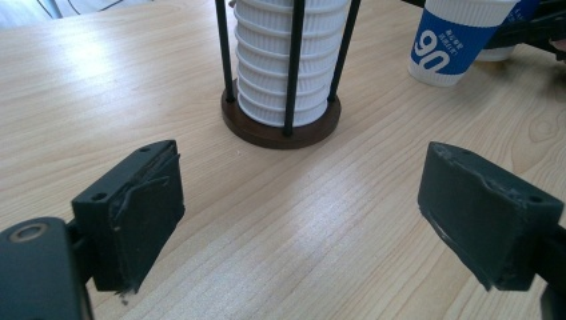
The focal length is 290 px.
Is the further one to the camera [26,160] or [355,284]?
[26,160]

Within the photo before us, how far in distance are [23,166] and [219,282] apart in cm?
16.9

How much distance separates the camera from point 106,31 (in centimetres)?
35.3

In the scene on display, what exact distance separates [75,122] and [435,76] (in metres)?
0.349

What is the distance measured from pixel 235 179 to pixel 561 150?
0.961 ft

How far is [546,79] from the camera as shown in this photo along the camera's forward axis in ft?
1.155

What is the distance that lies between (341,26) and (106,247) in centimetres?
18.9

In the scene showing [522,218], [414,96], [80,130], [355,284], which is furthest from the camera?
[414,96]

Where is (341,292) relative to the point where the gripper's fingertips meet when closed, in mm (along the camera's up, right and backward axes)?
(-72, 23, -50)

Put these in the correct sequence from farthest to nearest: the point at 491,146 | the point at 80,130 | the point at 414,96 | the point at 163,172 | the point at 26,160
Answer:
1. the point at 414,96
2. the point at 491,146
3. the point at 80,130
4. the point at 26,160
5. the point at 163,172

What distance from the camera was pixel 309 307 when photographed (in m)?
0.155

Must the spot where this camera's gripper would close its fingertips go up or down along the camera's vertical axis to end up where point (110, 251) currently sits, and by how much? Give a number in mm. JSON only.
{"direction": "down", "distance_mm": 19}

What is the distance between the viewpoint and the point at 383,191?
21.3 centimetres

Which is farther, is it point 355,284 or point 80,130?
point 80,130

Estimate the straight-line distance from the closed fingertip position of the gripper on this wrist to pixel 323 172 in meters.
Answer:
0.112

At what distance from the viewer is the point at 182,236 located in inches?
6.98

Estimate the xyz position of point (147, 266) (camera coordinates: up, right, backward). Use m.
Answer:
(-0.029, -0.037, -0.079)

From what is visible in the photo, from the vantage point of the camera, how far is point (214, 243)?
0.176 m

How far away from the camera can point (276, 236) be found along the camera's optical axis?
0.182 m

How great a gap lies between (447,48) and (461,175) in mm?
264

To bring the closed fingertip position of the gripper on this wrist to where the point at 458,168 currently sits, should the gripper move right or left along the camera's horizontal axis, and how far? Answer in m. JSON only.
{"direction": "right", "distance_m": 0.038}

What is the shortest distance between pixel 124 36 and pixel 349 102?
278mm

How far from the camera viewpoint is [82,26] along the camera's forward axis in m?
0.357

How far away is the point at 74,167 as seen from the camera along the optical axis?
208mm

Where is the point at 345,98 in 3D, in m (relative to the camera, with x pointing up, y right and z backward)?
(0.063, 0.062, -0.292)

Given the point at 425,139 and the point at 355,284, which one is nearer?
the point at 355,284

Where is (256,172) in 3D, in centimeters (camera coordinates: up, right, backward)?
(-0.9, -1.9, -21.6)
